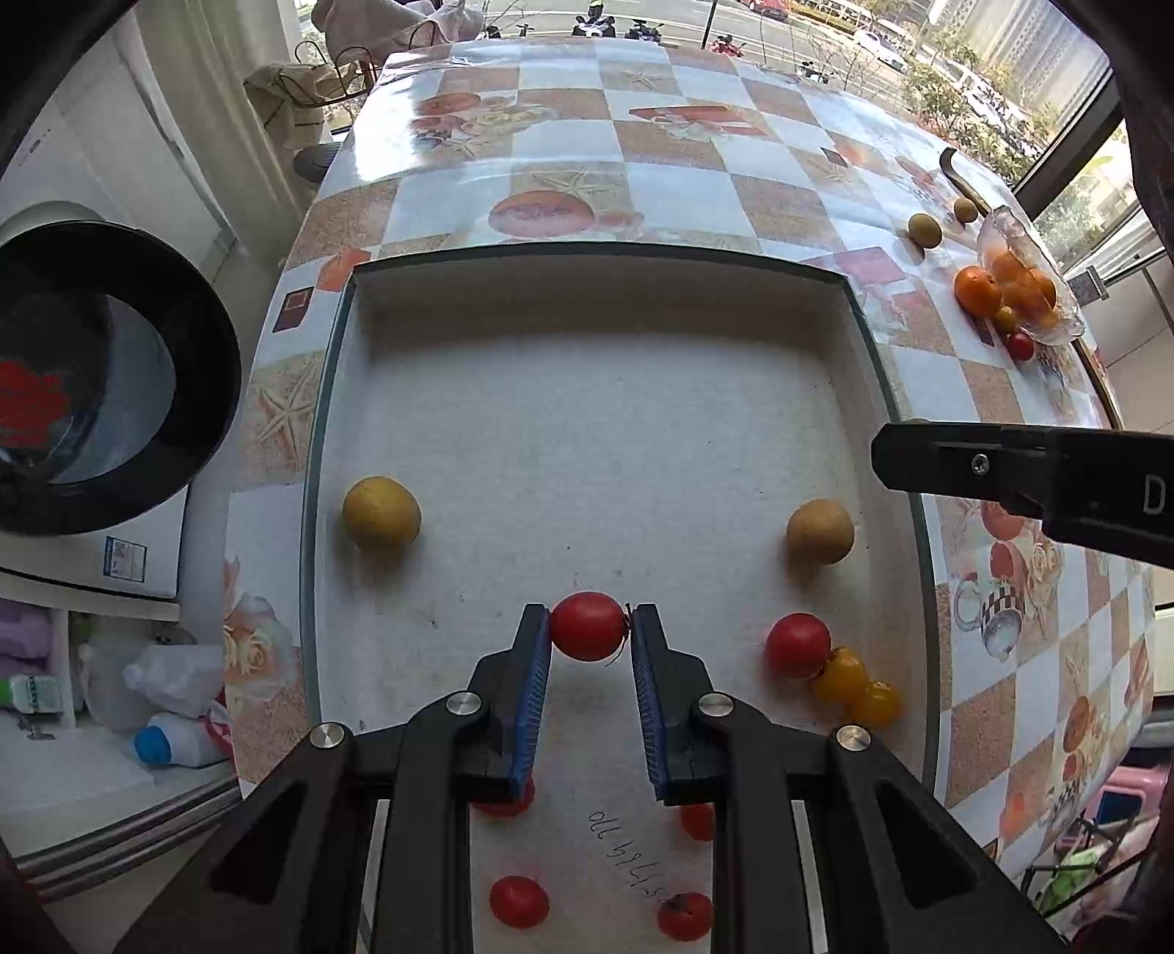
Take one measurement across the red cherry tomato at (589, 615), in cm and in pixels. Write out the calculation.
Physical size ≈ 2.0 cm
Opposite edges: (589, 591), (589, 662)
Size in pixels = 662 - 591 = 71 px
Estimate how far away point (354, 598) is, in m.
0.144
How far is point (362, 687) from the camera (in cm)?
13.6
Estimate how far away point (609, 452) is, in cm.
16.4
